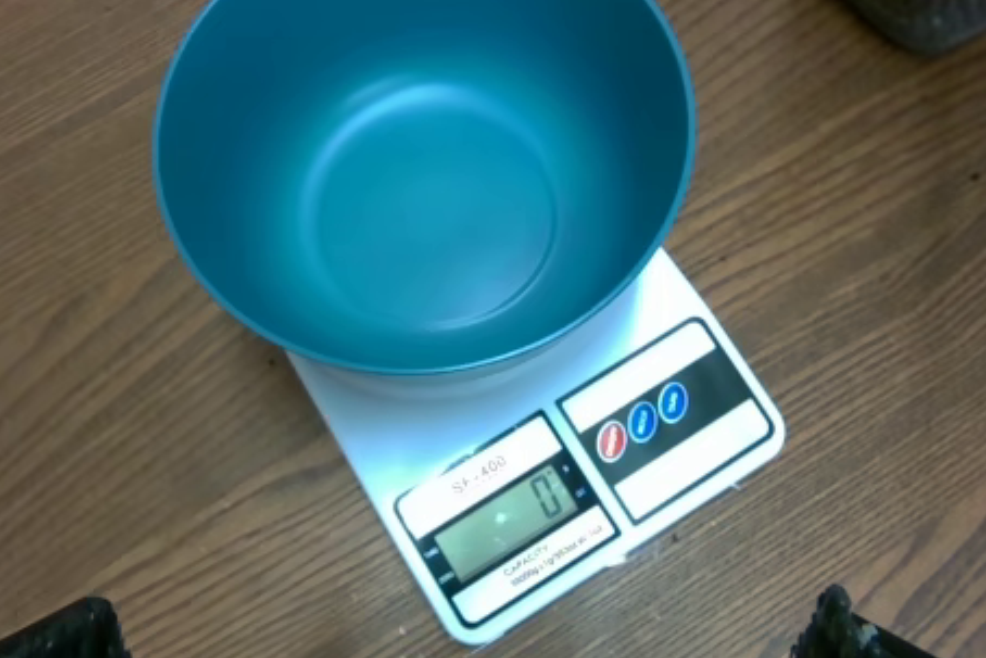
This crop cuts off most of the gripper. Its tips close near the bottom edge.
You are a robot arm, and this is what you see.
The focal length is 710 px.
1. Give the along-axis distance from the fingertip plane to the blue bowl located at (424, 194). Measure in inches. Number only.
8.5
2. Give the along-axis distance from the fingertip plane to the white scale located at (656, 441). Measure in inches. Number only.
6.5
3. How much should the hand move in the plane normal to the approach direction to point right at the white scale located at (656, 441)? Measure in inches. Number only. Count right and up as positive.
2.8, -2.5
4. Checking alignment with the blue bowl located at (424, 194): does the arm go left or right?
left
